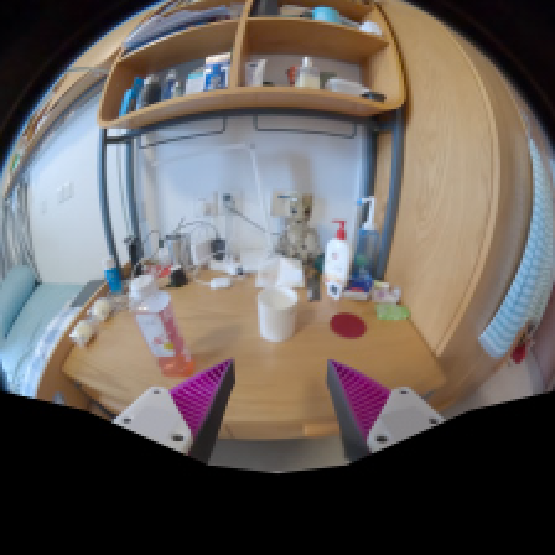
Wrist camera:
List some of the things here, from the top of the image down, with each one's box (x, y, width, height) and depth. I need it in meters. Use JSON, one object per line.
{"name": "gray plush toy", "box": [278, 193, 44, 72], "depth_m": 0.633}
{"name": "clear blue pump bottle", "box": [352, 196, 27, 84], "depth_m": 0.587}
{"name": "white pump bottle", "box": [322, 221, 30, 66], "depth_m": 0.546}
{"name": "black power adapter", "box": [211, 238, 14, 22], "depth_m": 0.668}
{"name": "white tissue", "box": [255, 255, 50, 32], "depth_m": 0.589}
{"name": "blue bottle", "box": [104, 258, 20, 37], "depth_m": 0.502}
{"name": "pink drink bottle", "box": [131, 275, 65, 102], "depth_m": 0.263}
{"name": "white cup", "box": [258, 287, 39, 55], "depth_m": 0.455}
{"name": "green plastic object", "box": [374, 305, 35, 15], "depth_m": 0.488}
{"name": "dark red round coaster", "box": [330, 312, 37, 27], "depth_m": 0.467}

